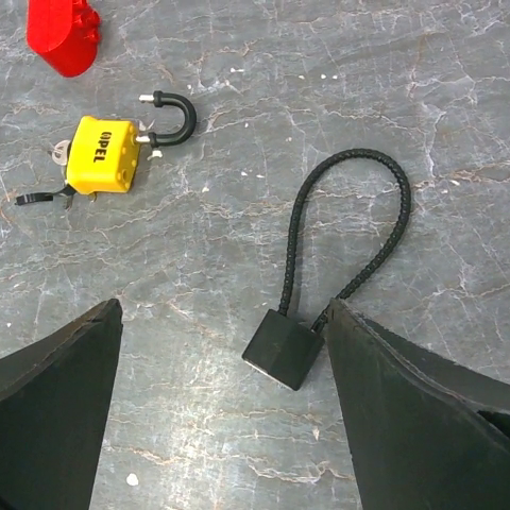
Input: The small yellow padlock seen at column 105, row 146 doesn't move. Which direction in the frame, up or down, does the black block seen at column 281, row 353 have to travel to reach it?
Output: up
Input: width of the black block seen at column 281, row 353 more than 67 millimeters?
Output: No
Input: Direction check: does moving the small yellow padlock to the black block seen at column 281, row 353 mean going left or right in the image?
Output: right
